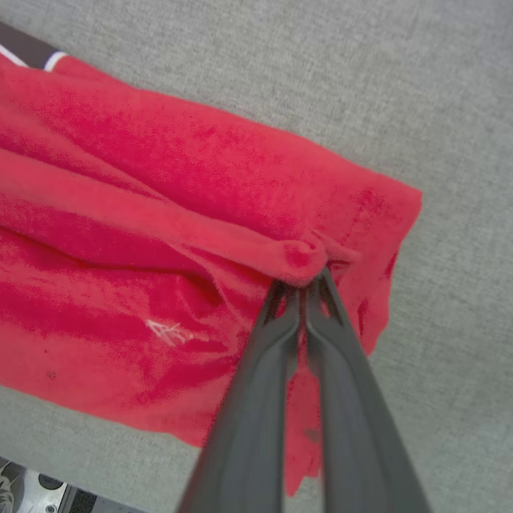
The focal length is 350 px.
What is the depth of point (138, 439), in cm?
16.0
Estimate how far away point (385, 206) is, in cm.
13.0
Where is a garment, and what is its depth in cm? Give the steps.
Position in the image: (80, 215)
Opposite edges: (27, 392), (142, 90)
Size in pixels = √((142 - 27)² + (392 - 90)²) = 323 px
Physical size ≈ 13.1 cm
Distance from the camera = focal length × physical size / size in pixels = 350 × 13.1 / 323 = 14.2 cm
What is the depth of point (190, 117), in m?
0.130
